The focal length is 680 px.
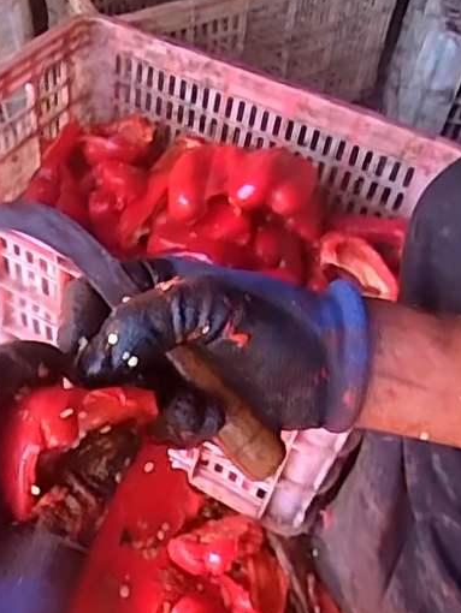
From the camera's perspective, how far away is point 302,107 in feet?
2.500

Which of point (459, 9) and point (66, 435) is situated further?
point (459, 9)

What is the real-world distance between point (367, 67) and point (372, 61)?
1.5 cm

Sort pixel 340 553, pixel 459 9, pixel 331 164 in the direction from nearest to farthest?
pixel 340 553
pixel 331 164
pixel 459 9

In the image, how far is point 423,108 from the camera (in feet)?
3.117

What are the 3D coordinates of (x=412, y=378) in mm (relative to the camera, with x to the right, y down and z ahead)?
(85, 32, 337)

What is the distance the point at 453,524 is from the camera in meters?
0.531

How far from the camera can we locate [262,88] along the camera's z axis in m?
0.767

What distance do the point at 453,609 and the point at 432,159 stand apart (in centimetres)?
42.7

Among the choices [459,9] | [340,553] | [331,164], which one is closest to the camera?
[340,553]

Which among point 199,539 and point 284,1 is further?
point 284,1

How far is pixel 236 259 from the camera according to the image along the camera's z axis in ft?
2.276

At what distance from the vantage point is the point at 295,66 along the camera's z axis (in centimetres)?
110.9

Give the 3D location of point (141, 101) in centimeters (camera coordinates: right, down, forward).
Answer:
(-11.9, -27.6, 87.7)

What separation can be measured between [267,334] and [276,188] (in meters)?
0.404

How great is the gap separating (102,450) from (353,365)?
122 millimetres

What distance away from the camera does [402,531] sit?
0.583 m

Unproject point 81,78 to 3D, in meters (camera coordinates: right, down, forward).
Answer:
(-0.203, -0.310, 0.879)

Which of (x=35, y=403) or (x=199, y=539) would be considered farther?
(x=199, y=539)

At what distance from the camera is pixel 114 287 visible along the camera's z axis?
12.80 inches

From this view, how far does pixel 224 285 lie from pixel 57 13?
92.6 centimetres

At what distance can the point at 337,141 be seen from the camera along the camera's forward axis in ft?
2.547

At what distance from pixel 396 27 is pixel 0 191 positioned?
72.6 centimetres
